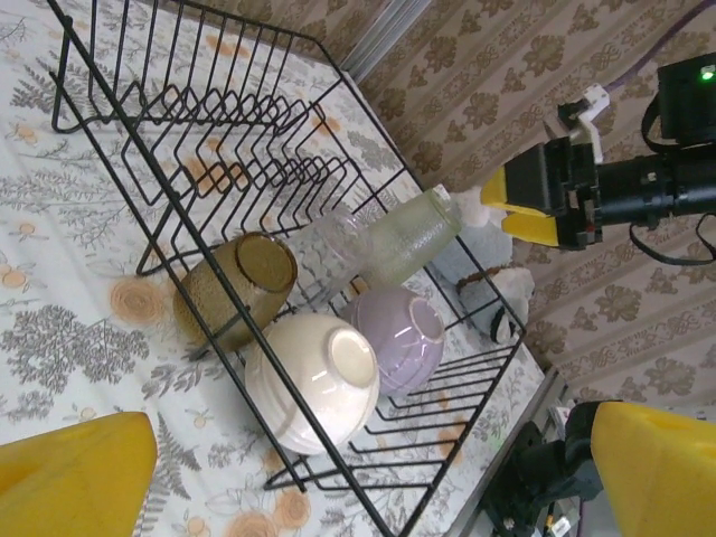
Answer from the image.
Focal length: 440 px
The along-axis distance from the fingertips to the cream bowl @ 319,382 works out to 16.8 cm.
Measured against the claw, the cream bowl @ 319,382 lies left.
